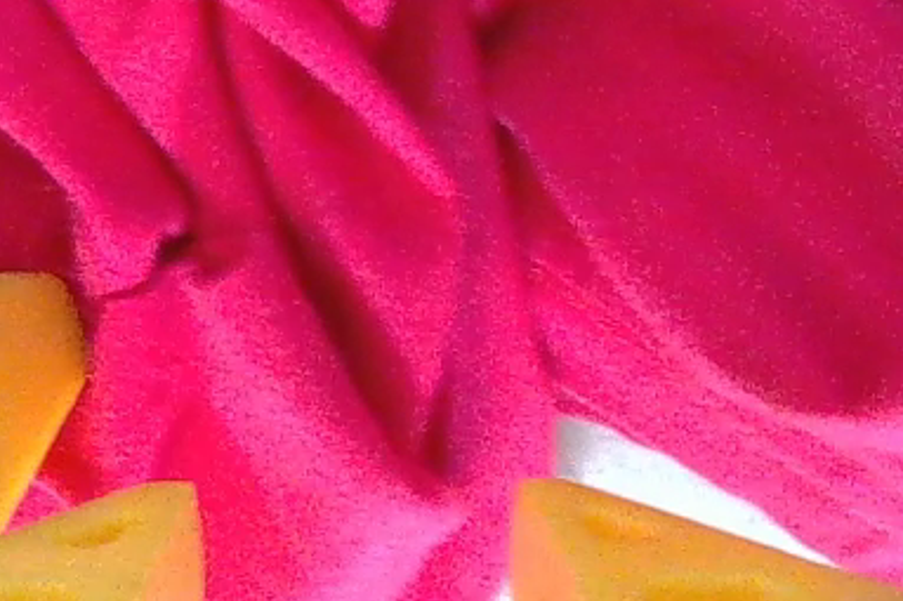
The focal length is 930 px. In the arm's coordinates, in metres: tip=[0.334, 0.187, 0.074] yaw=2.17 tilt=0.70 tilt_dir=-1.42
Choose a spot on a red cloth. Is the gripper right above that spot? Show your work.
Red cloth: at (477, 22)
Spot straight below the gripper: (526, 400)
Gap right in the image: about -0.011 m
Gap up in the image: about 0.050 m
Image right, in the arm's axes = (cos(yaw), sin(yaw)) = (cos(2.17), sin(2.17)) = (-0.564, 0.826)
Image up, in the arm's axes = (-sin(yaw), cos(yaw)) = (-0.826, -0.564)
Move = gap right * image right + gap up * image up = -0.011 * (-0.564, 0.826) + 0.050 * (-0.826, -0.564) = (-0.035, -0.037) m
New position = tip + move = (0.334, 0.187) + (-0.035, -0.037) = (0.299, 0.150) m
Distance to move = sqrt((-0.035)^2 + (-0.037)^2) = 0.051 m
Lined up (within 0.02 m)? 0.051 >= 0.02, so no
